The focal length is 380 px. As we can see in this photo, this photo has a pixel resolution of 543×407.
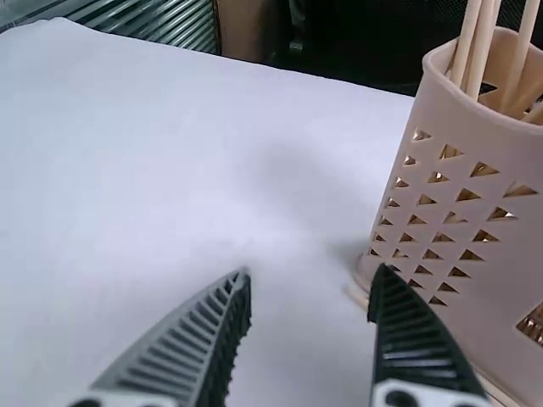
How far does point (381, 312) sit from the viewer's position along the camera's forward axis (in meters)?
0.104

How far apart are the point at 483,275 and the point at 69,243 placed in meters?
0.275

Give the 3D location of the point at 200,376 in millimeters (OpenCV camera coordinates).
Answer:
(-16, 38, 85)

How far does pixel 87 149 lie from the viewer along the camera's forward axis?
0.364 meters

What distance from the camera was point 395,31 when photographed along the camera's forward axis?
63.2 cm

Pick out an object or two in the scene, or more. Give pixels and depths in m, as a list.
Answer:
- basket (462, 204): 0.176 m

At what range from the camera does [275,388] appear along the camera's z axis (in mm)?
220

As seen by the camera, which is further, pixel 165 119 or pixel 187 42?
pixel 187 42

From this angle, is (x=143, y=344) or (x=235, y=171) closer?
(x=143, y=344)

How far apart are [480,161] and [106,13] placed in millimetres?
712

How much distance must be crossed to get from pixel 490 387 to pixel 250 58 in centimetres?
103.8

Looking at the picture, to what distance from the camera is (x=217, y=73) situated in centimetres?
46.3

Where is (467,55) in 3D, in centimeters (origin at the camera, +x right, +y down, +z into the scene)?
(8.5, -6.5, 16.8)

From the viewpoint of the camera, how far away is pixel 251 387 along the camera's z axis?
8.68 inches

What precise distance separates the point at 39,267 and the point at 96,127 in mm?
167

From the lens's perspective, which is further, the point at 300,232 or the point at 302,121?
the point at 302,121

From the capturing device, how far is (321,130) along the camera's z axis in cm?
38.7

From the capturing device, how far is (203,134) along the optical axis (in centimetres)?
38.2
